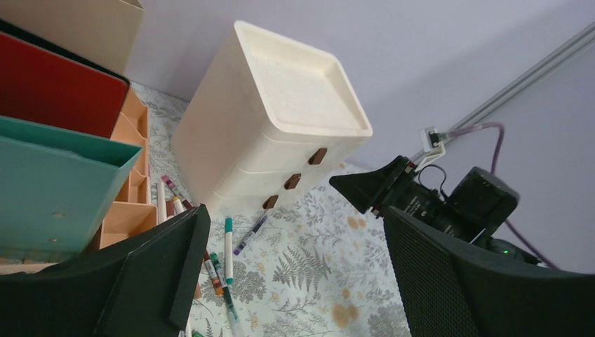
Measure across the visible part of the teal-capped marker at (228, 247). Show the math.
Real size ~ 12.2 cm
Endpoints: (228, 217), (229, 283)
Size in the image = sqrt((229 - 228)**2 + (283 - 217)**2) = 66 px
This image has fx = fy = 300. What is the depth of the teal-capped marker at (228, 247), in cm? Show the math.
Distance = focal length * real size / size in the image = 300 * 12.2 / 66 = 55.5 cm
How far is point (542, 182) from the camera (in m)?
0.758
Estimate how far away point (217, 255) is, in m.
0.513
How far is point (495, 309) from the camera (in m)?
0.063
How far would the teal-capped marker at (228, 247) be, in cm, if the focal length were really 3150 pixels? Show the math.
Distance = focal length * real size / size in the image = 3150 * 12.2 / 66 = 582.3 cm
